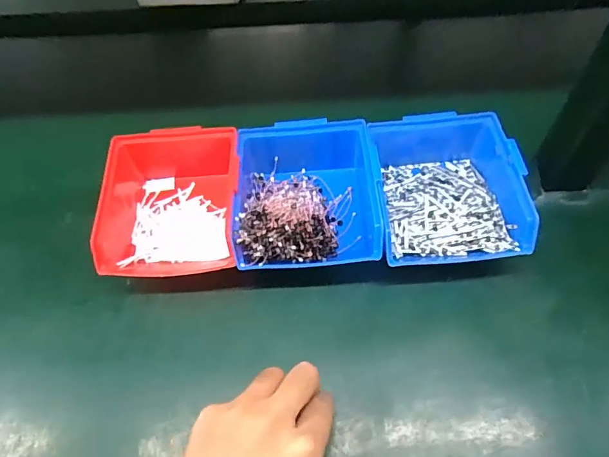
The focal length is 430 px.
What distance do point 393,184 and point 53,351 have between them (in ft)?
1.143

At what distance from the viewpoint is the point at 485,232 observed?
376 millimetres

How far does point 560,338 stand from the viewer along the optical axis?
34.9cm

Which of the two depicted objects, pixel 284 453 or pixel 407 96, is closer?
pixel 284 453

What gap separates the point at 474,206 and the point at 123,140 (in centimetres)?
33.2

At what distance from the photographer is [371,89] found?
1219 millimetres

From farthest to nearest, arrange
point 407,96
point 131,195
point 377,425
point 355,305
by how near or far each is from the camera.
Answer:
point 407,96 > point 131,195 > point 355,305 > point 377,425

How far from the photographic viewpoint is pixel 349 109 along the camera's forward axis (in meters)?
1.257

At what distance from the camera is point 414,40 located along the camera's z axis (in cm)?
110.6

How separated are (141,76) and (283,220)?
0.990 m

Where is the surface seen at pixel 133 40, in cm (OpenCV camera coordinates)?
(-43.6, -47.8, 109.4)

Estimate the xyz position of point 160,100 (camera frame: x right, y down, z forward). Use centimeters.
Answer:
(-39.4, -35.2, 117.6)

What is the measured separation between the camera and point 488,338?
353 millimetres

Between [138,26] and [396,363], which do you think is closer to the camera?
[396,363]

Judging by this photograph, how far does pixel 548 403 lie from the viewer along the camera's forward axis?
326 mm

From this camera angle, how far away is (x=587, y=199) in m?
0.434

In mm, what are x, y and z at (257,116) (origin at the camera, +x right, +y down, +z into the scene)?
(-138, -331, 1273)

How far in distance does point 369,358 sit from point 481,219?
0.522 feet

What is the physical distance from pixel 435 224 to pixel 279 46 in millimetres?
958

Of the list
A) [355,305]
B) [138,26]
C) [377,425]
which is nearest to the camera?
[377,425]

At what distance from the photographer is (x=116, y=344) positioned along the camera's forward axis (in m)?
0.381

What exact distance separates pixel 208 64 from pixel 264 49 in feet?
0.528

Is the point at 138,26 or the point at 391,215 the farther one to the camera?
the point at 138,26
